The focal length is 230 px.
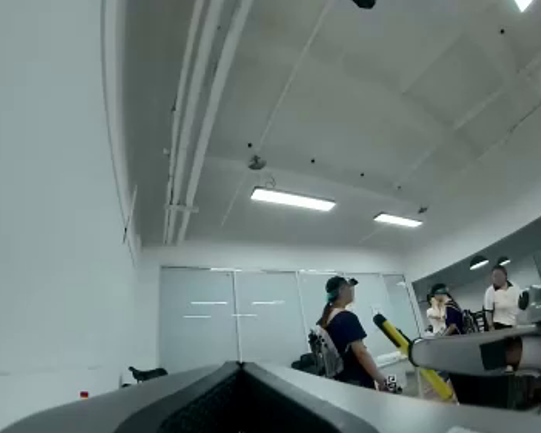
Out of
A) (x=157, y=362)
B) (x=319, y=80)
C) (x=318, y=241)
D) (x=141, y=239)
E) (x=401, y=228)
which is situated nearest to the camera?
(x=157, y=362)

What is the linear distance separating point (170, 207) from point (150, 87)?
1199 mm

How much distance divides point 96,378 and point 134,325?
1.651 meters

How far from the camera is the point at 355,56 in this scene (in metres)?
2.351

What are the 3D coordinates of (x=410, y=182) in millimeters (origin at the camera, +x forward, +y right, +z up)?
(4246, 2670, 702)

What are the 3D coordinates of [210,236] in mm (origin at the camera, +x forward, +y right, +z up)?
(3352, -886, -286)

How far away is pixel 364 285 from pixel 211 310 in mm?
2893

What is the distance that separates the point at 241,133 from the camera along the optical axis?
9.623ft

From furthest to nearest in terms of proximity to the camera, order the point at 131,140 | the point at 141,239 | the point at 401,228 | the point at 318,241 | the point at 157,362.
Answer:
the point at 401,228 > the point at 318,241 > the point at 141,239 > the point at 157,362 > the point at 131,140

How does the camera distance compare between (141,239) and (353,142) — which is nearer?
(141,239)

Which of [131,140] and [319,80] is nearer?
[131,140]

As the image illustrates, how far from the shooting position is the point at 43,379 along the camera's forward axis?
0.355 metres

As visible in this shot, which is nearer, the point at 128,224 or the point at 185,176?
the point at 128,224

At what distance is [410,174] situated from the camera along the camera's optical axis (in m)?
4.083

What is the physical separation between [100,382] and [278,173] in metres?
3.088

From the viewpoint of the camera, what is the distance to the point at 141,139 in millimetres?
2002

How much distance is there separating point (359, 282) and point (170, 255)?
3.348 m

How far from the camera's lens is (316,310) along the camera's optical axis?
11.164 feet

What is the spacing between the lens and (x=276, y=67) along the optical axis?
2.370 meters

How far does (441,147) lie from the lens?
3.597 meters

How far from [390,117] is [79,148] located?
3525 mm

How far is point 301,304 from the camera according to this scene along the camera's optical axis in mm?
3355

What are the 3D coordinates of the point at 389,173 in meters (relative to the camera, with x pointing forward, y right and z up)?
(3.971, 2.069, 0.788)
